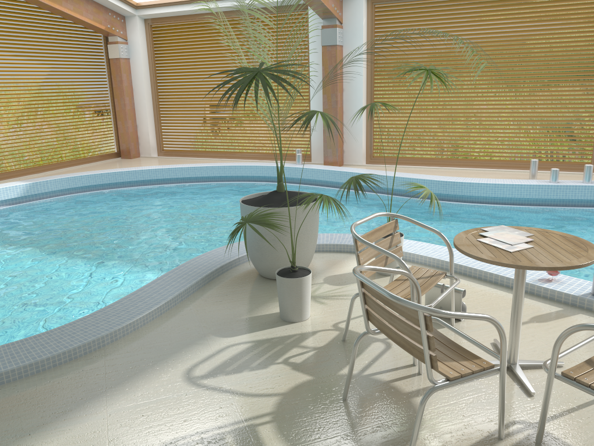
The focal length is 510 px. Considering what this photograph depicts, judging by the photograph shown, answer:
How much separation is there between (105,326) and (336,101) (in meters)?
7.00

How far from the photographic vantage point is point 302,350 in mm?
3123

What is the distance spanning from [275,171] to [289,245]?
18.8ft

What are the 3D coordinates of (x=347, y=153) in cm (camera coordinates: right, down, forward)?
(97, -133, 988)

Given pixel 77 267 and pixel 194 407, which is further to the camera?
pixel 77 267

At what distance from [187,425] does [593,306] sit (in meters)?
2.79

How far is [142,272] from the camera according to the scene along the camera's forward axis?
5.25 m

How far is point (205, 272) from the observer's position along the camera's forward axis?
14.0 ft

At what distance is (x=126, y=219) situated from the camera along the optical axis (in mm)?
7413

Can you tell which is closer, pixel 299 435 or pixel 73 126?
pixel 299 435

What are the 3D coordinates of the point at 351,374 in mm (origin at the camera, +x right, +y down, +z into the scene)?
(277, 767, 2600)

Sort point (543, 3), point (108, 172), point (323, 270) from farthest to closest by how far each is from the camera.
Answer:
point (108, 172) → point (543, 3) → point (323, 270)

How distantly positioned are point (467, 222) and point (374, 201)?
1.69 meters

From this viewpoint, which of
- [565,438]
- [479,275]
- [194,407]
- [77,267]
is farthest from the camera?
[77,267]

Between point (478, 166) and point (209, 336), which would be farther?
point (478, 166)

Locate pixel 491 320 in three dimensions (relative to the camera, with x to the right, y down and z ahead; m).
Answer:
(0.79, 0.40, 2.10)

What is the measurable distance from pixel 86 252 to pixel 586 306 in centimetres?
506

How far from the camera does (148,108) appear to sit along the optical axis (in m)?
11.6

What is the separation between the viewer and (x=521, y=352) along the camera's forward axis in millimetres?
3028

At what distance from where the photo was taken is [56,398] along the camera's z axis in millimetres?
2708

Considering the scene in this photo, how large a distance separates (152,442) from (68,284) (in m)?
3.09

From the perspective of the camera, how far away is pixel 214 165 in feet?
32.6

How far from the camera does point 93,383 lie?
2838 millimetres
